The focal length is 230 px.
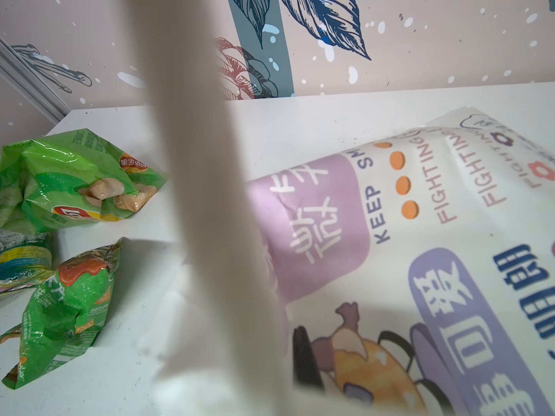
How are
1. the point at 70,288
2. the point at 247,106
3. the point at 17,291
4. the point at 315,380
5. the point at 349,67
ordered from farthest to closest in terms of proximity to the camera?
the point at 247,106, the point at 349,67, the point at 17,291, the point at 70,288, the point at 315,380

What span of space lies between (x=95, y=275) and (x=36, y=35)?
1.887ft

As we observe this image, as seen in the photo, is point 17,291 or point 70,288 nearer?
point 70,288

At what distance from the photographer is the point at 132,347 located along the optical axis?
26.3 centimetres

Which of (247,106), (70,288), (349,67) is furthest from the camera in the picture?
(247,106)

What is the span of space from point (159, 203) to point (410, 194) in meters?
0.360

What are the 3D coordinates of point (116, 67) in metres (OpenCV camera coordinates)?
(-0.347, -0.285, 0.523)

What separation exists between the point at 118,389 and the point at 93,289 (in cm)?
9.7

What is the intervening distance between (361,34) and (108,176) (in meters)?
0.421

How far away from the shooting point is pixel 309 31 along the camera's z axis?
0.379 metres

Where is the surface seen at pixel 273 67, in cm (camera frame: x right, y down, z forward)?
(-0.6, -24.9, 43.9)

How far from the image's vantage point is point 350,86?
0.426 metres

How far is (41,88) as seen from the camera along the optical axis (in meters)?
0.608

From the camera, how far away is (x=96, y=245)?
357mm

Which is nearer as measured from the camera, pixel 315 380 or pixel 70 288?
pixel 315 380

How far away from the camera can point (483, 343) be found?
0.088m

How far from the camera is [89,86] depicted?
0.580 meters

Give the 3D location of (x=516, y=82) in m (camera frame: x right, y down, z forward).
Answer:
(0.391, -0.192, 0.352)

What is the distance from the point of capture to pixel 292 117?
0.418 metres

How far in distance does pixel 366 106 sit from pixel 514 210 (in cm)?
33.5

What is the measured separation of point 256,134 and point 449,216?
0.350 metres

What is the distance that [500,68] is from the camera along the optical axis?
34.4cm
